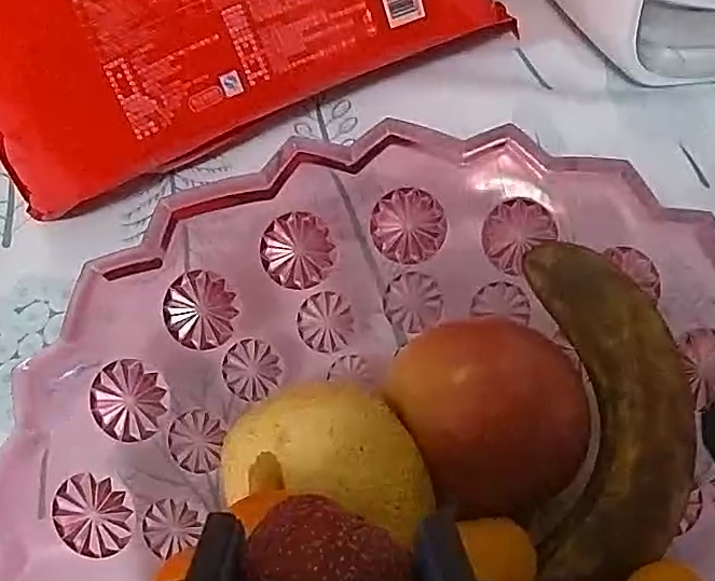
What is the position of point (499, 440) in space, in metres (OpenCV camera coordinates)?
(0.042, 0.043, 0.187)

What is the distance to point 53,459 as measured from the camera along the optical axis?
0.640 feet

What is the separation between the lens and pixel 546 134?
0.336 metres

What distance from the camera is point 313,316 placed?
0.254m

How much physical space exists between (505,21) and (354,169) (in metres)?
0.199

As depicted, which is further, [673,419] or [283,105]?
[283,105]

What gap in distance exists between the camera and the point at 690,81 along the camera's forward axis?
354mm

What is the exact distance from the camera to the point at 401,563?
0.105 meters

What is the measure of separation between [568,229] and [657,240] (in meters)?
0.034

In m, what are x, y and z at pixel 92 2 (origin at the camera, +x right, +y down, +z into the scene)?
(-0.114, -0.131, 0.258)

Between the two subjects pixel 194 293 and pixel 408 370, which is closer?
pixel 408 370

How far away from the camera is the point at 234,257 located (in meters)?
0.244

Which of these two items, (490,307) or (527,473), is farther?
(490,307)

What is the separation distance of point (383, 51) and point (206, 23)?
95 mm

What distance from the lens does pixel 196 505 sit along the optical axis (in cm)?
22.0

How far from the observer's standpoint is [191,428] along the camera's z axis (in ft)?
0.755

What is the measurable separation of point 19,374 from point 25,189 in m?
0.147

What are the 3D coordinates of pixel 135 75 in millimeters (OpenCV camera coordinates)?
(-100, -101, 284)

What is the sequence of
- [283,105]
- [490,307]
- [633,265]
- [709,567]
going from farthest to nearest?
[283,105] → [490,307] → [633,265] → [709,567]

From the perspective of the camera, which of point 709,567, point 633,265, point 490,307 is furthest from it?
point 490,307

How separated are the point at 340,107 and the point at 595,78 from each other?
0.495ft

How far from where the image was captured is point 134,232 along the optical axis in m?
0.320

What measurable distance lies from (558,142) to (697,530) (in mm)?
210
